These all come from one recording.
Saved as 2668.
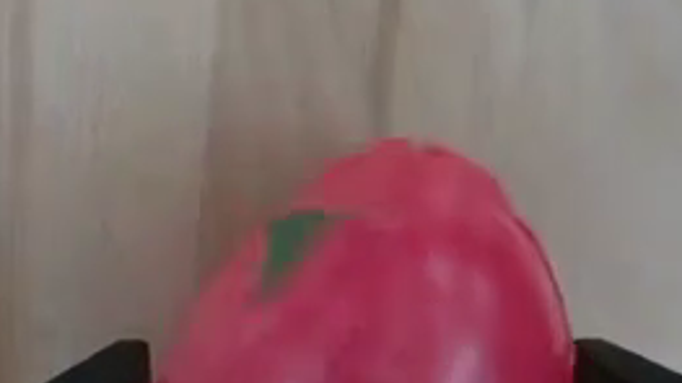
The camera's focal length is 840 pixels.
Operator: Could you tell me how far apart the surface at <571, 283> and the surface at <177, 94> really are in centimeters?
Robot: 6.8 cm
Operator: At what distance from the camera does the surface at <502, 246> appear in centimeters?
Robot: 9.4 cm
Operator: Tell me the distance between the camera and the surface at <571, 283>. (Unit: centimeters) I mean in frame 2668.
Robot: 13.5 cm
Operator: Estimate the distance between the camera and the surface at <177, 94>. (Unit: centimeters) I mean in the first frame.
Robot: 11.7 cm
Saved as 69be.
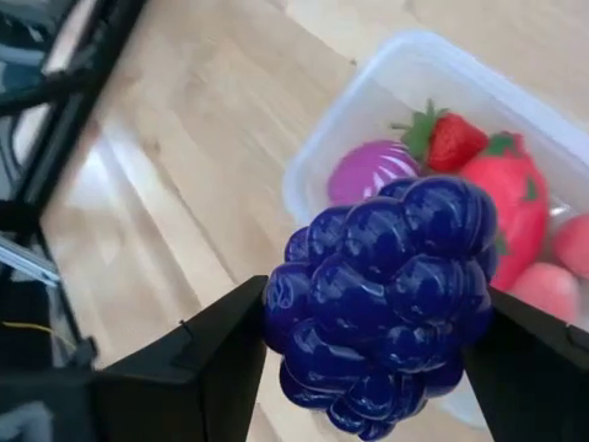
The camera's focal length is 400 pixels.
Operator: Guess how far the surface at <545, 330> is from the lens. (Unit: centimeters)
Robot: 6.7 cm
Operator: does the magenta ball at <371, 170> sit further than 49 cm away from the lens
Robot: no
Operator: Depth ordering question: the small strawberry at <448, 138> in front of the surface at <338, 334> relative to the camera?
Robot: no
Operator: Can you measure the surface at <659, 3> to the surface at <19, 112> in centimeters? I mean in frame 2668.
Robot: 9.9 cm
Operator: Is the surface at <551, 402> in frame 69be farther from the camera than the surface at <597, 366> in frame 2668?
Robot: no
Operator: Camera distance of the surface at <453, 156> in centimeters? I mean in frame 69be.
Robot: 20.1 cm
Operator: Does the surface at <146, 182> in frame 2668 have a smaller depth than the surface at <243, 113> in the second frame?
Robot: yes
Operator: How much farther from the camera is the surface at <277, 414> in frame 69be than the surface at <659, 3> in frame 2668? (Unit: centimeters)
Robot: 15.6 cm
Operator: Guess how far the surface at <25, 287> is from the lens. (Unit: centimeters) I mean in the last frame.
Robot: 62.5 cm
